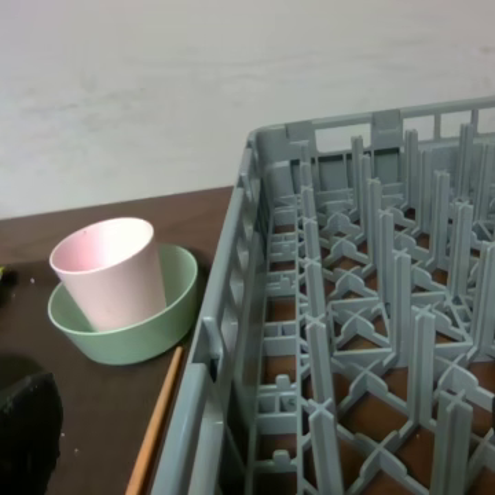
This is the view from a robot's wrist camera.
1. Which half of a non-mirrored copy of this photo contains the pink cup near (112,241), left or right?
(A) left (B) right
(A) left
2. Which sideways direction, left or right, would bring the gripper nearer to the pink cup near (112,241) as the camera sees it?
(A) left (B) right
(A) left
3. Pushing the green bowl near (124,345) leftward: does that bring it nearer the image centre?
(A) yes (B) no
(B) no
